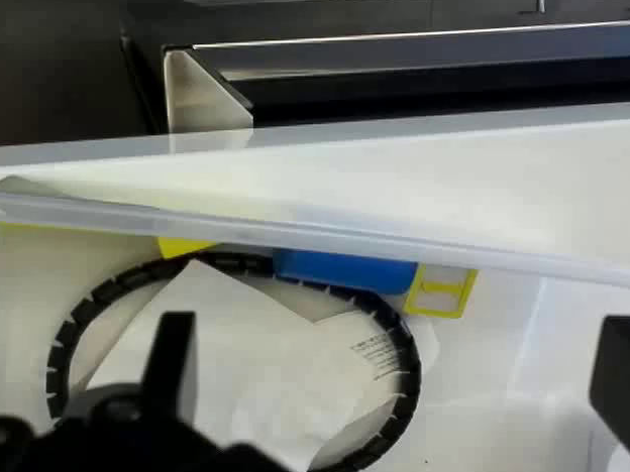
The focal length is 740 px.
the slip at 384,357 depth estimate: 384mm
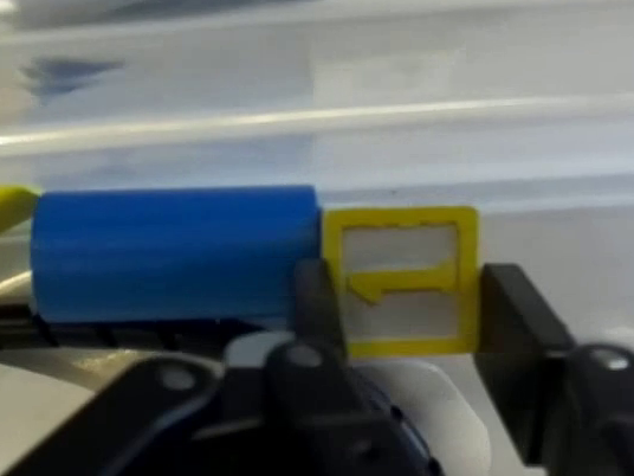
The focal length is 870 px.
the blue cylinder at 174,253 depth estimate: 175mm
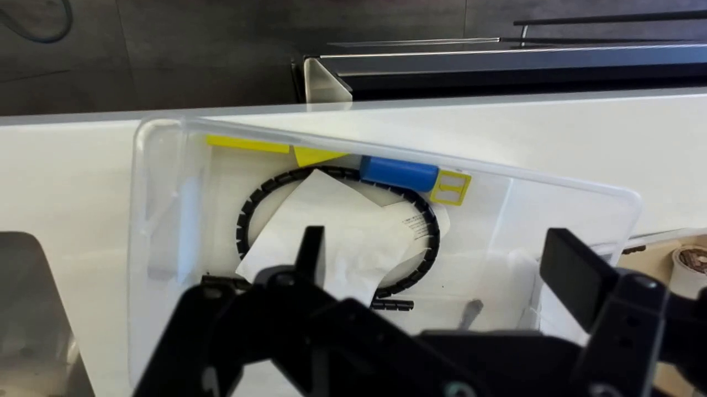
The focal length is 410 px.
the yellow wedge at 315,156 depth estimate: 313mm
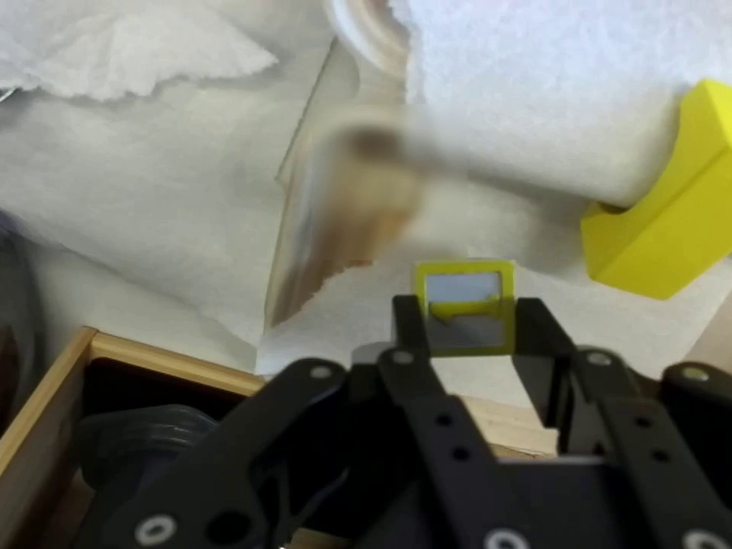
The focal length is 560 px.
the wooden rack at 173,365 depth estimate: 275mm
